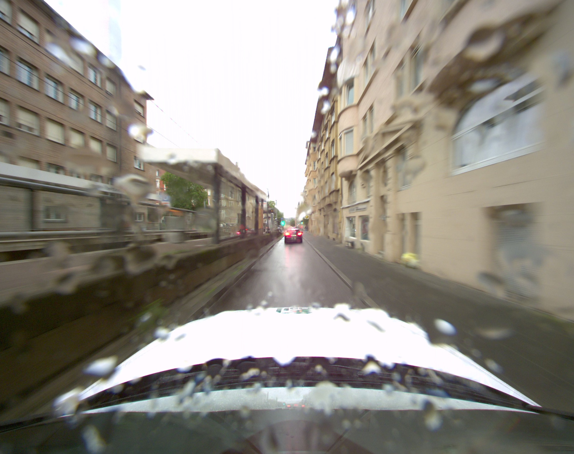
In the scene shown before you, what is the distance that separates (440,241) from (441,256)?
1.33ft

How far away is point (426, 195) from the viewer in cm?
680

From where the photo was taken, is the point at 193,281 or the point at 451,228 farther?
the point at 451,228

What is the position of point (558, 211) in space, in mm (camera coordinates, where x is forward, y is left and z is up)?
(3423, -4263, 227)

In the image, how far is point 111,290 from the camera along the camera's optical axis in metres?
2.43

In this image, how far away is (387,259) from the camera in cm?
914

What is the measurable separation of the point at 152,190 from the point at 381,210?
37.6 metres

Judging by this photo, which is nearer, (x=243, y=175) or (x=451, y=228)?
(x=451, y=228)

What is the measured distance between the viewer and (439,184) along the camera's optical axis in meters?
6.19

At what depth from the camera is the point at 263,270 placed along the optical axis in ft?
25.8

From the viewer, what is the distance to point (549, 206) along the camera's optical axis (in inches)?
139

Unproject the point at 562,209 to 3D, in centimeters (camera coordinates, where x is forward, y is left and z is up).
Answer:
(337, -427, 25)

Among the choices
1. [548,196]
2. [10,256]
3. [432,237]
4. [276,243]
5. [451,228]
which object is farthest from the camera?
[276,243]

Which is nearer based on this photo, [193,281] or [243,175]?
[193,281]

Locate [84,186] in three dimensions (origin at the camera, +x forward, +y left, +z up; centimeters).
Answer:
(1048, 1008, 189)

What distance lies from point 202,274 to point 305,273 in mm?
3367

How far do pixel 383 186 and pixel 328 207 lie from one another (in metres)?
15.2

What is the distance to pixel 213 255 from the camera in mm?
5633

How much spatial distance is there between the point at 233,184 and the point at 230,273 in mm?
3697

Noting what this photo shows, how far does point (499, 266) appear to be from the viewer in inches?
184

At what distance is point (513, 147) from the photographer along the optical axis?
4.65 m

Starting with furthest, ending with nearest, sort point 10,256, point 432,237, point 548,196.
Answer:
point 10,256 > point 432,237 > point 548,196

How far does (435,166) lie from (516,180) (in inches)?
95.7
